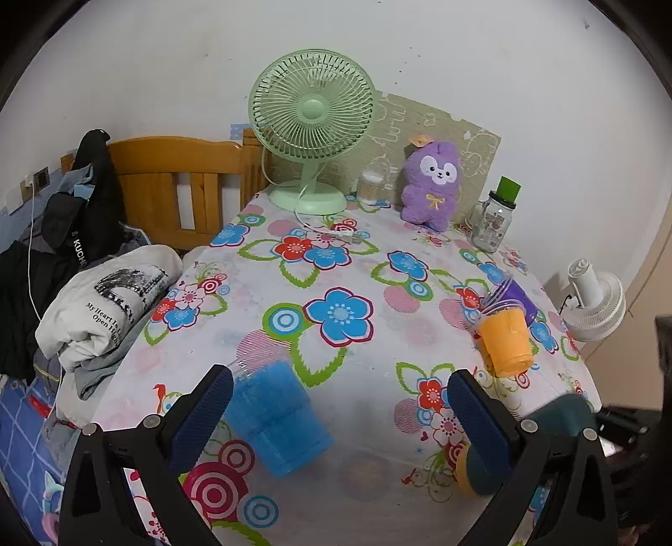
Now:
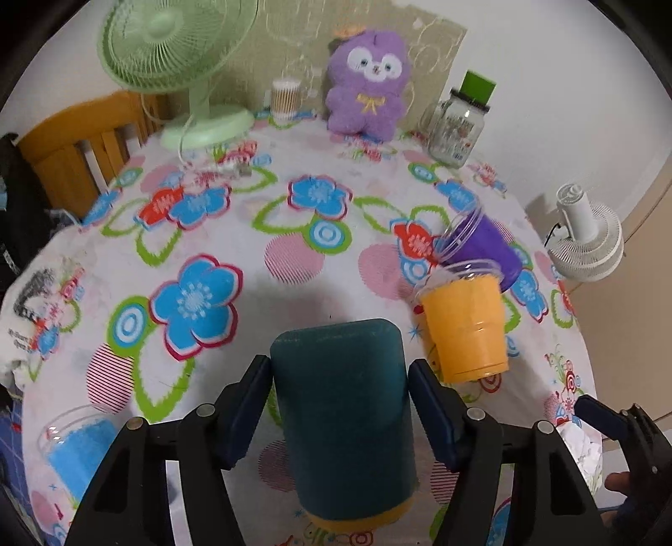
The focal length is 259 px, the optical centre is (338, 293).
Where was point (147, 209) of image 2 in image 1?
[282, 248]
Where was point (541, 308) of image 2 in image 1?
[553, 346]
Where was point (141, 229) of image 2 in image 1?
[282, 261]
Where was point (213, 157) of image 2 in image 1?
[324, 224]
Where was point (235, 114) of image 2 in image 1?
[334, 194]
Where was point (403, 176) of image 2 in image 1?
[456, 257]
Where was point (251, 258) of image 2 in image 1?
[375, 296]
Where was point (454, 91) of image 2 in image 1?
[491, 193]
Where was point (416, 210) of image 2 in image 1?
[468, 281]
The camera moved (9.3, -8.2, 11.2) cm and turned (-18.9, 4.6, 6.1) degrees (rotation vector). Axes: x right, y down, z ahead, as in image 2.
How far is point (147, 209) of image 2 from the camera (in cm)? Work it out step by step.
In image 1: (282, 248)
Lens distortion: too large to triangulate
Depth ≈ 23.0 cm
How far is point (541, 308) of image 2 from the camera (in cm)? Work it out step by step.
In image 1: (553, 346)
Lens distortion: too large to triangulate
Depth ≈ 25.9 cm
